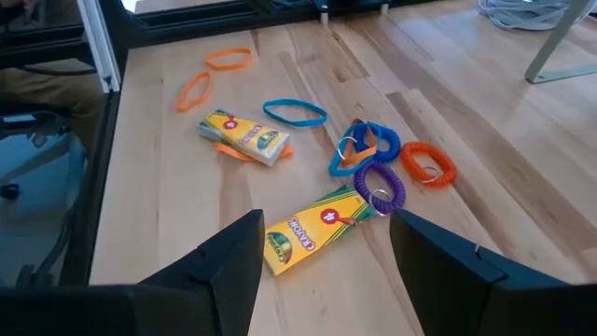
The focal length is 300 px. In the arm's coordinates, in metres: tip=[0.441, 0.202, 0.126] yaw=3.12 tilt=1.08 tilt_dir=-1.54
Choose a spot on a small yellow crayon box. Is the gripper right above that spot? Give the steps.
Small yellow crayon box: pixel (301, 233)
Spot straight below the gripper: (339, 319)
Offset right in the image: about -0.025 m
Offset up in the image: about 0.060 m
Image right, in the arm's axes = (cos(yaw), sin(yaw)) = (cos(3.12), sin(3.12)) = (-1.000, 0.022)
Image up, in the arm's axes = (-sin(yaw), cos(yaw)) = (-0.022, -1.000)
Move = offset right * image right + offset up * image up = -0.025 * (-1.000, 0.022) + 0.060 * (-0.022, -1.000) = (0.024, -0.061) m
Target = tip + move = (0.441, 0.202) + (0.024, -0.061) = (0.465, 0.141) m
Length of the move = sqrt(0.024^2 + (-0.061)^2) = 0.066 m
Lined up (within 0.02 m)? 0.066 >= 0.02, so no
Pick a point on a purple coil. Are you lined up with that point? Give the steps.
Purple coil: pixel (384, 206)
Spot straight below the gripper: (339, 319)
Offset right in the image: about 0.045 m
Offset up in the image: about 0.087 m
Image right, in the arm's axes = (cos(yaw), sin(yaw)) = (cos(3.12), sin(3.12)) = (-1.000, 0.022)
Image up, in the arm's axes = (-sin(yaw), cos(yaw)) = (-0.022, -1.000)
Move = offset right * image right + offset up * image up = 0.045 * (-1.000, 0.022) + 0.087 * (-0.022, -1.000) = (-0.047, -0.086) m
Target = tip + move = (0.441, 0.202) + (-0.047, -0.086) = (0.394, 0.116) m
Length of the move = sqrt((-0.047)^2 + (-0.086)^2) = 0.098 m
Lined up (within 0.02 m)? 0.098 >= 0.02, so no
